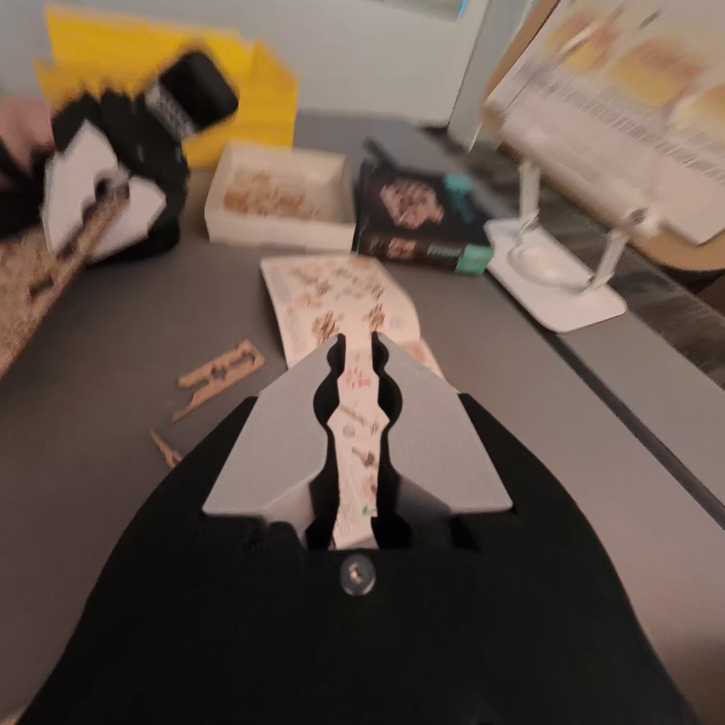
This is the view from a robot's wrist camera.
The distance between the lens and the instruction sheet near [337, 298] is 31cm.
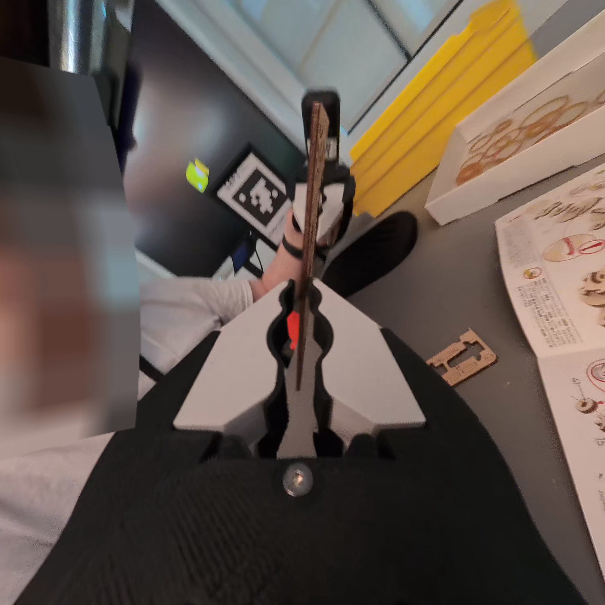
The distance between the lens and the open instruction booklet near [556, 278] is 14cm.
